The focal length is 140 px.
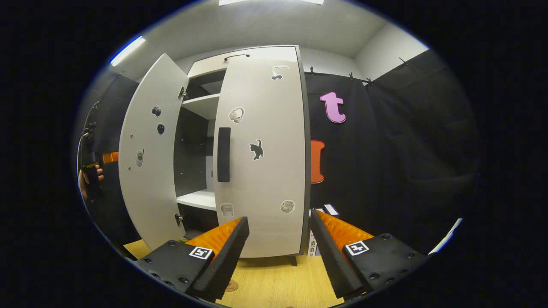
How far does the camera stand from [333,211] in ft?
1.718

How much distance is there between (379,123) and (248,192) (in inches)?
42.18

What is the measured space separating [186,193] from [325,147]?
87.8cm

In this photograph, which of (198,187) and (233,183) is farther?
(198,187)

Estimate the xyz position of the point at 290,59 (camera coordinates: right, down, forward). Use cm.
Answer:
(6.2, -45.0, 41.5)

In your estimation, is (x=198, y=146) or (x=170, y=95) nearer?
(x=170, y=95)

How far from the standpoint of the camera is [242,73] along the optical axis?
1.332ft

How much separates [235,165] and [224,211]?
16.4cm

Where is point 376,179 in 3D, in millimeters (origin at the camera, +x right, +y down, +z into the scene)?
(762, 191, 802)

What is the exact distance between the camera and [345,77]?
35.40 inches

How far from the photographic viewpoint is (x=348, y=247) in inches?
2.49

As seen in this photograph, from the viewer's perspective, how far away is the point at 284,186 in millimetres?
378

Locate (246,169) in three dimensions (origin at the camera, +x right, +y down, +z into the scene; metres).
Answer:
(-0.080, 0.038, 0.378)

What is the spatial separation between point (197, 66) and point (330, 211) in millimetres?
1008

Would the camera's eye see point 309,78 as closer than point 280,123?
No

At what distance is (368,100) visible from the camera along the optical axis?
0.849 metres

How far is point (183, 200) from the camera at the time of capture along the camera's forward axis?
0.445 m

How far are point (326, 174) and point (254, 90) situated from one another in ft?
2.395

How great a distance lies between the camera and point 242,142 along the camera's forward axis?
1.255 feet

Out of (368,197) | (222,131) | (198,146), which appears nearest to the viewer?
(222,131)

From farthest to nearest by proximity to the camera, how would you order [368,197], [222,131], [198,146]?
[368,197], [198,146], [222,131]

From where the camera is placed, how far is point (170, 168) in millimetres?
429

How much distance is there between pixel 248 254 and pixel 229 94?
632 mm
